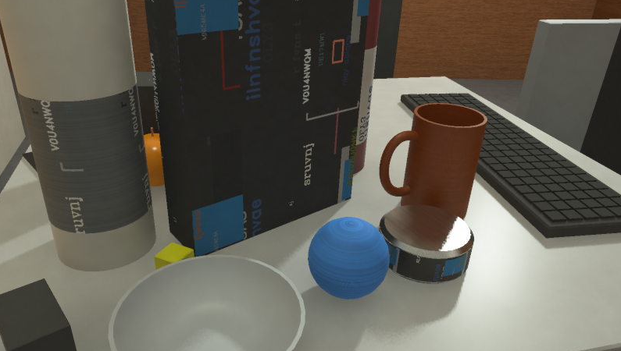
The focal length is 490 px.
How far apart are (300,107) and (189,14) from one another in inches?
5.47

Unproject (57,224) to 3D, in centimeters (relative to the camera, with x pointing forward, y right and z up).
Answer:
(40.5, -21.3, -4.1)

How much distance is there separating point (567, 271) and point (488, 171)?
176 mm

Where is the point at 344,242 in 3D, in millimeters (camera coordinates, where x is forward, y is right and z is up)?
(371, 26, -52)

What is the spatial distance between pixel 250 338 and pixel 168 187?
168 mm

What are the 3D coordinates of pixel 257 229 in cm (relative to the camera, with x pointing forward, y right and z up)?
(47.7, -5.2, -5.4)

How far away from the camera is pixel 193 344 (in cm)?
34.8

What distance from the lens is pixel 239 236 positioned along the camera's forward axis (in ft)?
1.526

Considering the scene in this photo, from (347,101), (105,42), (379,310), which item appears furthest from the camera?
(347,101)

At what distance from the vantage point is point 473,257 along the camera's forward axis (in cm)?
46.4

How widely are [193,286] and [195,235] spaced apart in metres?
0.058

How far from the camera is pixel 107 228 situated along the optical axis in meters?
0.406

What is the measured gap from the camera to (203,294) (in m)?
0.385

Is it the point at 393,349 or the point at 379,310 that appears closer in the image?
the point at 393,349

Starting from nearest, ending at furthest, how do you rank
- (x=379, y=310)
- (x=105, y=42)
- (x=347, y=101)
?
(x=105, y=42) → (x=379, y=310) → (x=347, y=101)

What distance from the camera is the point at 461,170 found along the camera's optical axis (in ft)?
1.595

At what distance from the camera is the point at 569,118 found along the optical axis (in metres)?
2.303

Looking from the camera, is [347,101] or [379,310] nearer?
[379,310]

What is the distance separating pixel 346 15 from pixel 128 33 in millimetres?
191

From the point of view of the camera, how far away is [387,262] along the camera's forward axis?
0.384 metres

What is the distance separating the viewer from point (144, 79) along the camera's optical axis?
1.909 ft

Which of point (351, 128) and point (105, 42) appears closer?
point (105, 42)

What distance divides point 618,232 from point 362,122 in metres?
0.297
